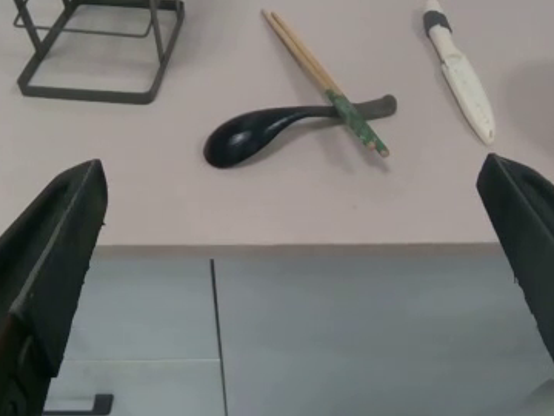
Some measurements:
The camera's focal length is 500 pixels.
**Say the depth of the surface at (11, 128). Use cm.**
approx. 39.7 centimeters

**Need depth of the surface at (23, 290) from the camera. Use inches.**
approx. 3.3 inches

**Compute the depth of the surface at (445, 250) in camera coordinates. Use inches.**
approx. 13.8 inches

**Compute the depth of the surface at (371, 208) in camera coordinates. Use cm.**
approx. 36.1 centimeters

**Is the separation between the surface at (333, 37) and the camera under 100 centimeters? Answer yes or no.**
yes

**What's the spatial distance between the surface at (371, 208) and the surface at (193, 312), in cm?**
approx. 18.9 centimeters

